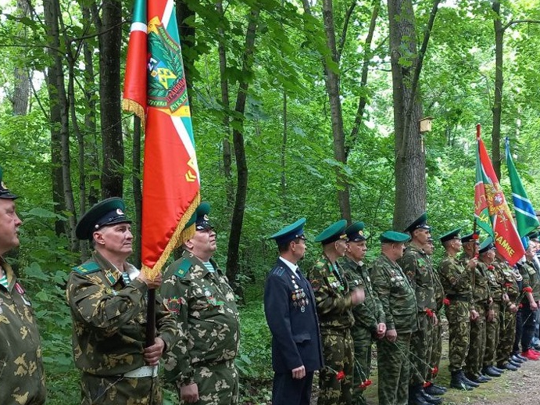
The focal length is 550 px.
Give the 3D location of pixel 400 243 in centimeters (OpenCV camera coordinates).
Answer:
(159, 50, 684)

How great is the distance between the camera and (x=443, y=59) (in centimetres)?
1550

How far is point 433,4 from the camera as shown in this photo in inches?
348

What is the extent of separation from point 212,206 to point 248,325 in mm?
3526

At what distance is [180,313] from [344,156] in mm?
6809

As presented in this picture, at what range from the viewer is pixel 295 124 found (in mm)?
13642

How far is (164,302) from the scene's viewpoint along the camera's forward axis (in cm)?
409

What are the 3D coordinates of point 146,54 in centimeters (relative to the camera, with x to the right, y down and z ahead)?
(-73, -87, 320)

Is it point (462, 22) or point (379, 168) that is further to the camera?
point (379, 168)

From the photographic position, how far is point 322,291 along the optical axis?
224 inches

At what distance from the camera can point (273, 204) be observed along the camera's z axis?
12.5 meters

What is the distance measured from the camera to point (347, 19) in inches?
466

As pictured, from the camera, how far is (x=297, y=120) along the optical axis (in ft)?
46.3

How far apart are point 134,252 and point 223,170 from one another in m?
5.59

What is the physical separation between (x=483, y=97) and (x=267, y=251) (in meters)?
8.52

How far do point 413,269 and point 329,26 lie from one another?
5049 mm

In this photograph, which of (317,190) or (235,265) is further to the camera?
(317,190)

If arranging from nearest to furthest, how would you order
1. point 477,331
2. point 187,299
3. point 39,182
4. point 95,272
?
point 95,272 → point 187,299 → point 477,331 → point 39,182

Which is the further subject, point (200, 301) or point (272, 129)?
point (272, 129)

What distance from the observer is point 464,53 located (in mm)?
12470

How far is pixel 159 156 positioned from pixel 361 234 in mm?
3757

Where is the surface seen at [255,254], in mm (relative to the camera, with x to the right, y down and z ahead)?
(-377, 1369, 14533)

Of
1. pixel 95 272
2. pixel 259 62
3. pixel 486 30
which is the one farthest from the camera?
pixel 486 30
